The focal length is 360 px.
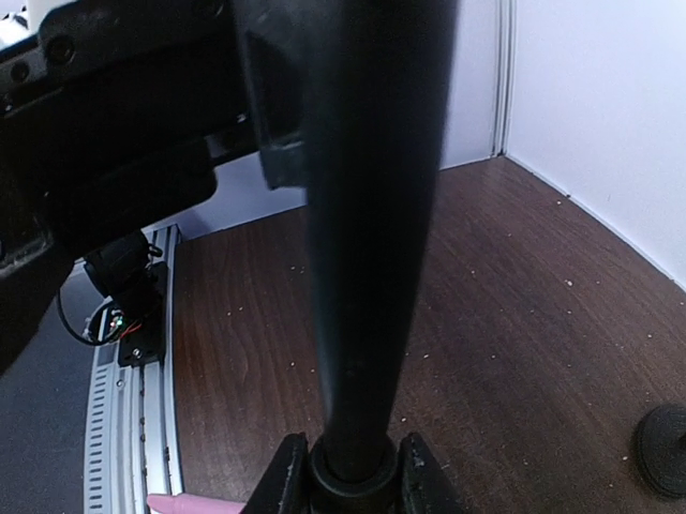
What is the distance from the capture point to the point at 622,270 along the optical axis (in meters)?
0.442

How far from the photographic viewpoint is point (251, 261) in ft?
1.784

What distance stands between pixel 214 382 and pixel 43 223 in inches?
14.21

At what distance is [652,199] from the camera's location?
44.2 cm

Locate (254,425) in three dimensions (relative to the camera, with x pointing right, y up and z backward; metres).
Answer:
(-0.097, -0.177, -0.339)

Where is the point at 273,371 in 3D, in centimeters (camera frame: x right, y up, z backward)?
(-8.4, -13.1, -39.0)

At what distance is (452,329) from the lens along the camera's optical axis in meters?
0.410

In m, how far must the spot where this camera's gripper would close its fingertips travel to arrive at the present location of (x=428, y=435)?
0.264

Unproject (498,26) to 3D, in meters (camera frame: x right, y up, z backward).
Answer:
(0.313, 0.475, -0.610)

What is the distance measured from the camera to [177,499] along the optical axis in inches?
9.86

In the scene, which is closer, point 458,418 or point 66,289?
point 458,418

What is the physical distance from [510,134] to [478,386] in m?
0.617

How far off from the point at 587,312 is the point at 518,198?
0.274 m

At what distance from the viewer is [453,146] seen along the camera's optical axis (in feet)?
2.474

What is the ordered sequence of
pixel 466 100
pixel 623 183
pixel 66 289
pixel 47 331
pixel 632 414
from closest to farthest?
pixel 632 414, pixel 47 331, pixel 623 183, pixel 66 289, pixel 466 100

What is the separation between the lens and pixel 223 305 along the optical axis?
477 millimetres

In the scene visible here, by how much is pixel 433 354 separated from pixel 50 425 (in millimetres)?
495

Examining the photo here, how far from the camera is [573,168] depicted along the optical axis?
0.595 meters

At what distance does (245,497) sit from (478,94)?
80.3 cm

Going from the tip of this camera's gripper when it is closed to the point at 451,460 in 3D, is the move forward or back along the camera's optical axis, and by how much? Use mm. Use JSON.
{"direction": "forward", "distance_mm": 199}

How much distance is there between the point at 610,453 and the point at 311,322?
375 mm

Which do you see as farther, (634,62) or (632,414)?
(634,62)

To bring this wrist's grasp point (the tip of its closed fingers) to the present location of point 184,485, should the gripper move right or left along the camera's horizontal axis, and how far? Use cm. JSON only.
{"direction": "left", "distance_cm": 16.4}

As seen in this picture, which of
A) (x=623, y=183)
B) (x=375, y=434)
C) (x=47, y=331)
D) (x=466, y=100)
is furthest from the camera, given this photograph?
(x=466, y=100)

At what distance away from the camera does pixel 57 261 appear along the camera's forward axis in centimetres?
6.7

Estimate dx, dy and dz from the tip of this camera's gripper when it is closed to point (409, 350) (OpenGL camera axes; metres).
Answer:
(0.067, -0.053, -0.303)
